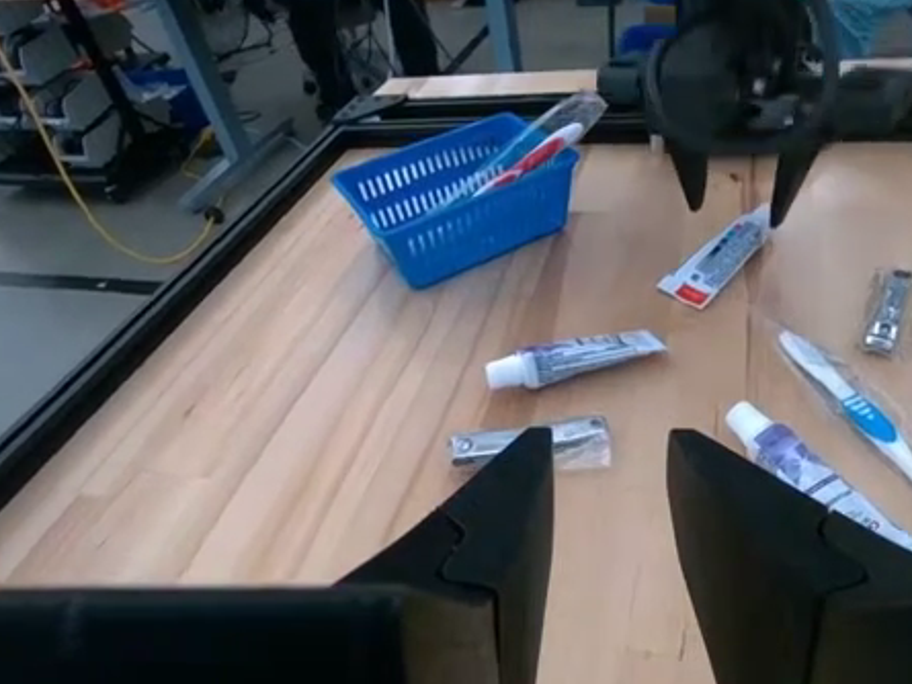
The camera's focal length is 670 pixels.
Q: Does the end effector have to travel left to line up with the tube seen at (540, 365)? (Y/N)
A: Y
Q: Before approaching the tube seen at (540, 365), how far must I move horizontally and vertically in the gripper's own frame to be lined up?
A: left: 1.8 cm / down: 7.9 cm
